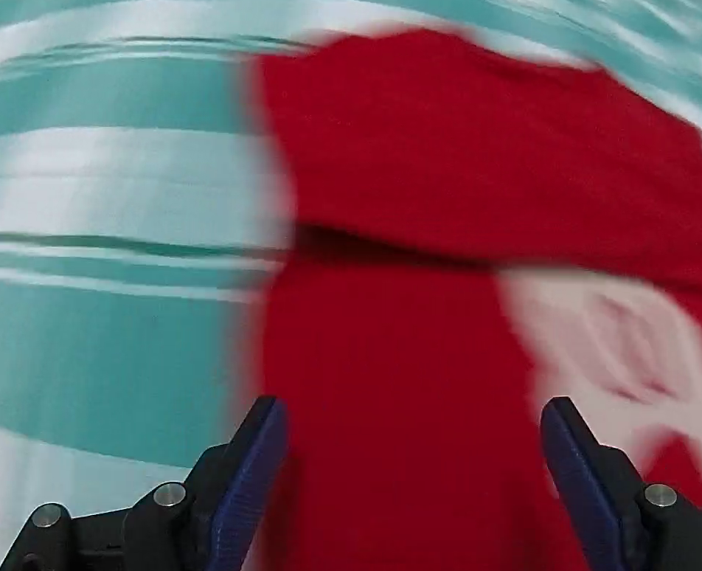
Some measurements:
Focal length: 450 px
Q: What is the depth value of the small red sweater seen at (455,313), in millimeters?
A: Approximately 191 mm.
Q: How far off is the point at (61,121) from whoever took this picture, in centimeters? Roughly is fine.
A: It's about 24 cm away.
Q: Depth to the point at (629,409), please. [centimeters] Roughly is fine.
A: 17 cm, roughly.
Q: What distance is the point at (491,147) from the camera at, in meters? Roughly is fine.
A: It's roughly 0.25 m from the lens.
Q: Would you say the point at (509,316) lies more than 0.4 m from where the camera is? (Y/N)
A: N
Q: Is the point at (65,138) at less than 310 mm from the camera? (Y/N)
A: Y
